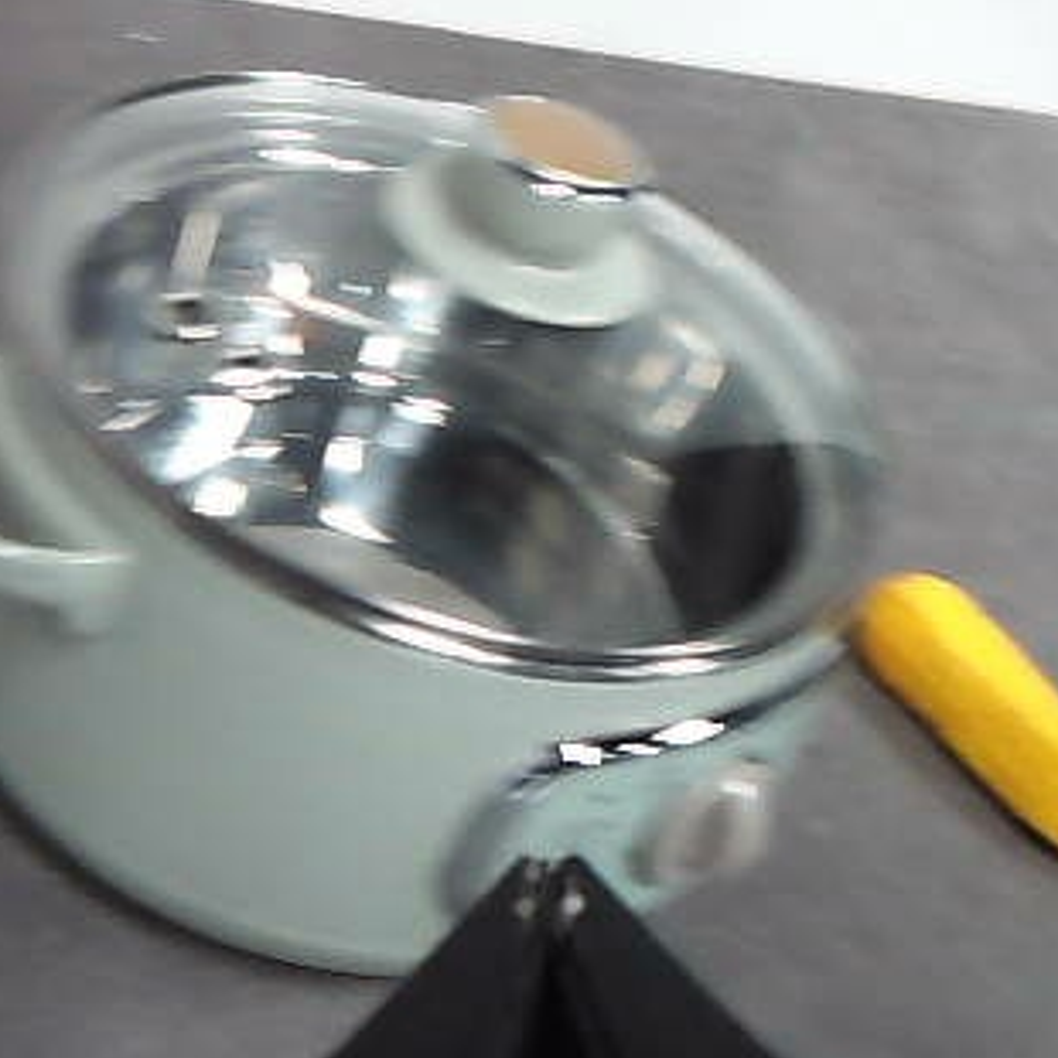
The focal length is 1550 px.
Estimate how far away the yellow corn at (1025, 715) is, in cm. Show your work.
True size ≈ 4.3 cm
Endpoints: (971, 770), (1056, 685)
Size in pixels = sqrt((1056 - 971)^2 + (770 - 685)^2) = 120 px
Distance from the camera = focal length * true size / size in pixels = 1550 * 4.3 / 120 = 55.5 cm
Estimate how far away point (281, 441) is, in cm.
49.3
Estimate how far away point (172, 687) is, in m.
0.336
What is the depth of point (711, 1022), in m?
0.099
